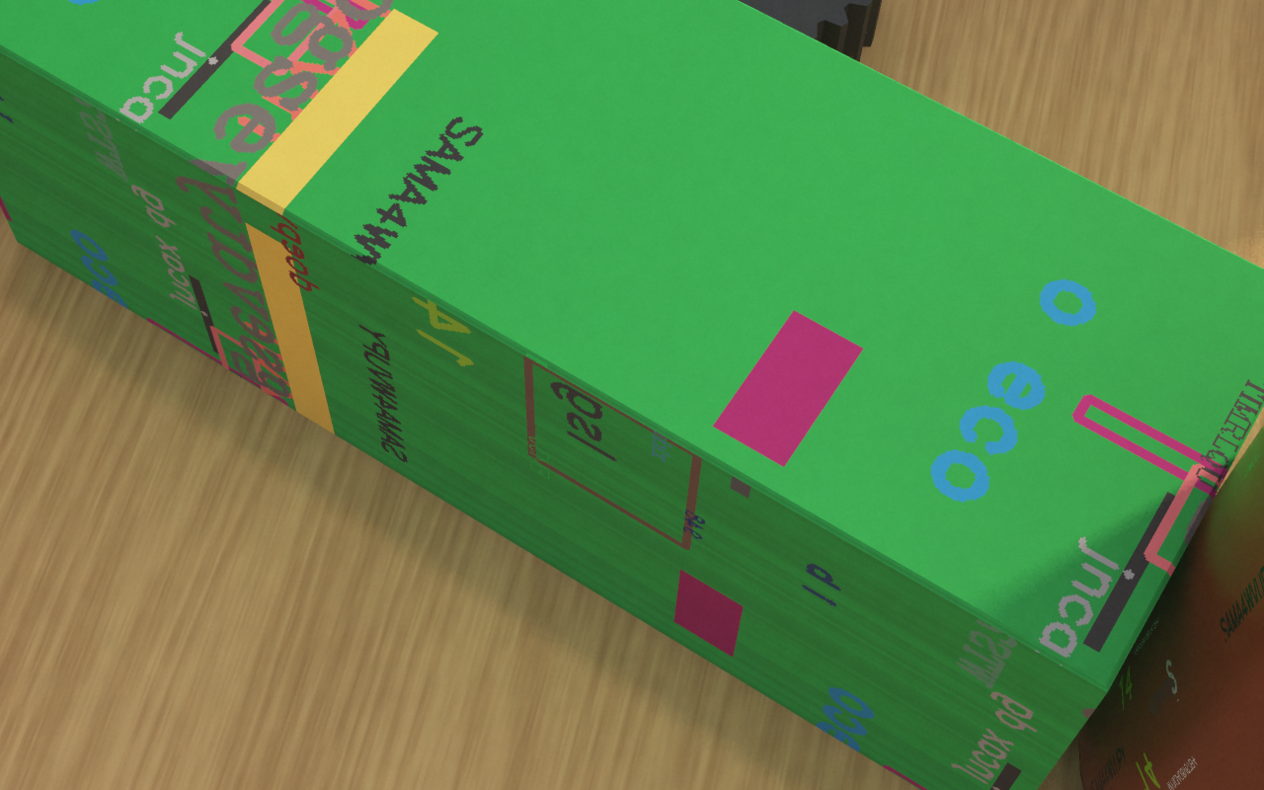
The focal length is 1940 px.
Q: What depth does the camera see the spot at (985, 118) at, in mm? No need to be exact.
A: The camera sees the spot at (985, 118) at a depth of 386 millimeters.
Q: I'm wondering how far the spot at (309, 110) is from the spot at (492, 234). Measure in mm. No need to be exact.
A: The segment joining the spot at (492, 234) and the spot at (309, 110) has a length of 36 millimeters.
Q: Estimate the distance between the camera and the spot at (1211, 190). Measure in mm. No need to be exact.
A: Measured from the camera, the spot at (1211, 190) is 380 millimeters away.
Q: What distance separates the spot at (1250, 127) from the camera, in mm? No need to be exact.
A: The spot at (1250, 127) sits 387 millimeters from the camera.
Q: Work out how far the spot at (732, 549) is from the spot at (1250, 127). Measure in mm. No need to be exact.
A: The distance separating the spot at (732, 549) and the spot at (1250, 127) is roughly 166 millimeters.
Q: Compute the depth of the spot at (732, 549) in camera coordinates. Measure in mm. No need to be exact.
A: The spot at (732, 549) appears at a camera distance of 287 millimeters.
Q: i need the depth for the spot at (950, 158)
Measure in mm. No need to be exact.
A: The distance between the lens and the spot at (950, 158) is 293 millimeters.
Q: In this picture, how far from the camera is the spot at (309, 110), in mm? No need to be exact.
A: In camera coordinates, the spot at (309, 110) has a depth of 294 millimeters.
